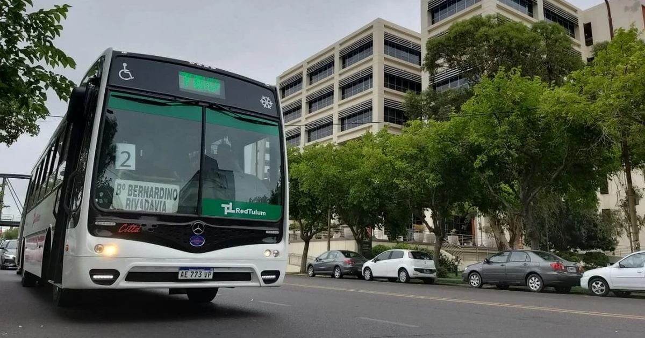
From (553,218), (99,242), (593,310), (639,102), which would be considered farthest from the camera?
(553,218)

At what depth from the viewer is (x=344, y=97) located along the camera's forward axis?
57938mm

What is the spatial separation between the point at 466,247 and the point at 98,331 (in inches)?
1529

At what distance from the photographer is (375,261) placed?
24.4 m

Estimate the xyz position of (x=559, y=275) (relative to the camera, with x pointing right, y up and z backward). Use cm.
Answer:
(774, -349, -1678)

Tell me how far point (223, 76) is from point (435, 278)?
56.8 feet

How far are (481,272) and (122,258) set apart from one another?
15.8m

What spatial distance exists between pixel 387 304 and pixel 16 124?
57.4ft

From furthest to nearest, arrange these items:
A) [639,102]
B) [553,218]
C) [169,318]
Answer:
1. [553,218]
2. [639,102]
3. [169,318]

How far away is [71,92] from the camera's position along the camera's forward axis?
736cm

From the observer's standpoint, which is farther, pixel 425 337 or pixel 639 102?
pixel 639 102

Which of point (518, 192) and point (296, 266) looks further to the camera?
point (296, 266)

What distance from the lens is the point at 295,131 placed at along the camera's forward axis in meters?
66.0

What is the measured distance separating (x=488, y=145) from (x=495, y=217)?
11.3 metres

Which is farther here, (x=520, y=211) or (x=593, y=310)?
(x=520, y=211)

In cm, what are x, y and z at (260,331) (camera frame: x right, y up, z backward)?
(-79, -210, -662)

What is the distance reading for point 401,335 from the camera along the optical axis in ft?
21.4

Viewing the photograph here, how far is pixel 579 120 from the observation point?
17625mm

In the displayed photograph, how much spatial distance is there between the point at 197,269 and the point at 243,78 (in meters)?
3.05

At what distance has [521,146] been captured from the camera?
18.8m

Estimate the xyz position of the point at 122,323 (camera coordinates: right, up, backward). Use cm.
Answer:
(-271, -210, -696)

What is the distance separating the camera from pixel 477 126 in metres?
19.8

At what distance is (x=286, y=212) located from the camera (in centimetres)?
781
